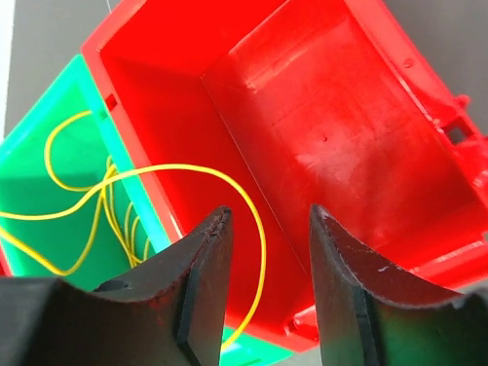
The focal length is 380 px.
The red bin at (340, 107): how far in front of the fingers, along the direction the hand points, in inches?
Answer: 2.9 in.
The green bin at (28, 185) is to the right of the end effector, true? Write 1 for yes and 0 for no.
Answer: 0
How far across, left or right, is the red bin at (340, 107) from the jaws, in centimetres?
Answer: 3.8 cm right.
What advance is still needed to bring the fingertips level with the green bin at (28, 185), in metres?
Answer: 0.058 m.
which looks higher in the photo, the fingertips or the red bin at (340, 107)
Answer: The red bin at (340, 107).
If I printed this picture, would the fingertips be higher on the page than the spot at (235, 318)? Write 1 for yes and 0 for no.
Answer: 1.
